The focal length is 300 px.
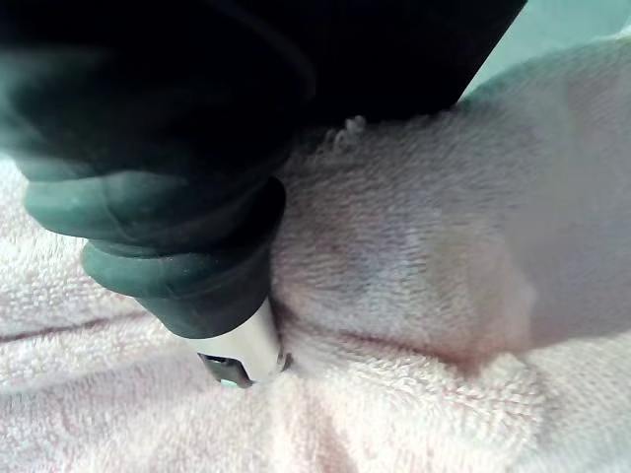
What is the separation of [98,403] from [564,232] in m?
0.179

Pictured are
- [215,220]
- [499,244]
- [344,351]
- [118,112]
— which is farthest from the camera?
[499,244]

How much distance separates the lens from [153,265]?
0.065m

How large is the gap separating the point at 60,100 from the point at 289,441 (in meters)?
0.104

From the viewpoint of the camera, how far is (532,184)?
0.108 metres

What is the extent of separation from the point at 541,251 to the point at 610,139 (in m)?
0.047

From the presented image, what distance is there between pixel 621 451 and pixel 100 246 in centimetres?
16.1

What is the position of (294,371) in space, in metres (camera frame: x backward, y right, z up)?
(-0.098, -0.005, -0.040)

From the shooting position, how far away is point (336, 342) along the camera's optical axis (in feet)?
0.280

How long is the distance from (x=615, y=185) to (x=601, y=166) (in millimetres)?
10

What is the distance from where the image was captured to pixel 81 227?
61 millimetres

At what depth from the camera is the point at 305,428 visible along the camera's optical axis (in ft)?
0.315

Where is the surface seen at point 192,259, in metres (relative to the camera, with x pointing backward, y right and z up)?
(-0.065, -0.025, -0.002)

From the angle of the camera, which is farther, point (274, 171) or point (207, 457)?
point (207, 457)

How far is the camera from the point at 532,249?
116 millimetres

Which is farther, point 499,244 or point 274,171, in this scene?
point 499,244

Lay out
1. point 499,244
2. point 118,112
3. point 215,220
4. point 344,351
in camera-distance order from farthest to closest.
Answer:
1. point 499,244
2. point 344,351
3. point 215,220
4. point 118,112

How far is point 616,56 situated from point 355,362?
138mm

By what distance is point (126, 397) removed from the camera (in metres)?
0.097

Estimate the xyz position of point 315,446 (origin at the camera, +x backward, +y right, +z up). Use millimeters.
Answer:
(-95, 2, -63)

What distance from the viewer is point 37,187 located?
60 mm

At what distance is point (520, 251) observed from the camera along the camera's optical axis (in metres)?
0.114

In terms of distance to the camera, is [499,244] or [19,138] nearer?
[19,138]
